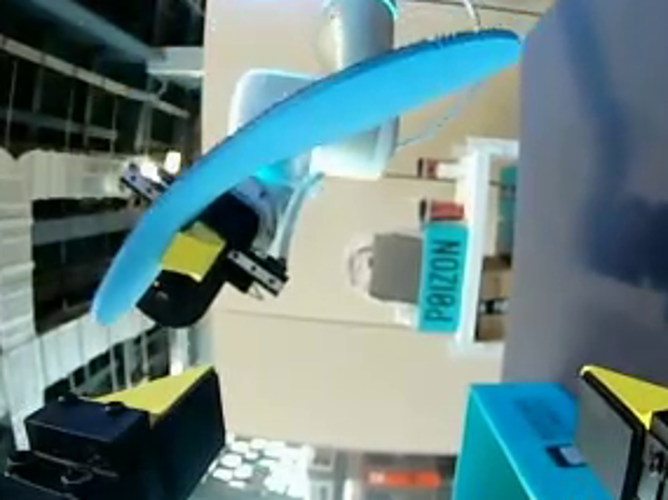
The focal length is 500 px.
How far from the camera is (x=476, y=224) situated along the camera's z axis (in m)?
1.711

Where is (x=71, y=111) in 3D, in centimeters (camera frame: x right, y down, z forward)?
(-300.9, -143.6, 488.3)

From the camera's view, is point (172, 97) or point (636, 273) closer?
point (636, 273)

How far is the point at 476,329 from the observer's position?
70.84 inches

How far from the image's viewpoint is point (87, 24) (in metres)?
4.404

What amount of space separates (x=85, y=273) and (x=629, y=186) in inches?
243.68

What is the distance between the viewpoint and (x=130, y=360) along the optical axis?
21.704 ft

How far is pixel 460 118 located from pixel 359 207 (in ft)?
2.083

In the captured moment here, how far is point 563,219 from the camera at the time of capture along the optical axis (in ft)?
2.345

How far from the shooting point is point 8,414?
4.058 metres

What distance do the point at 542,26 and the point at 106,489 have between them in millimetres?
976

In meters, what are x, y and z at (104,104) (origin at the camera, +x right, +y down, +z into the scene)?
(-2.911, -1.696, 5.523)

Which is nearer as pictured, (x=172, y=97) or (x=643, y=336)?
(x=643, y=336)

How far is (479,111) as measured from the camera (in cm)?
211.9

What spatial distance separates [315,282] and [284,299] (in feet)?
0.614

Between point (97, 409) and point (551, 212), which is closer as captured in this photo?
point (97, 409)

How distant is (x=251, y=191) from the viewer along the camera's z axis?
43.4cm
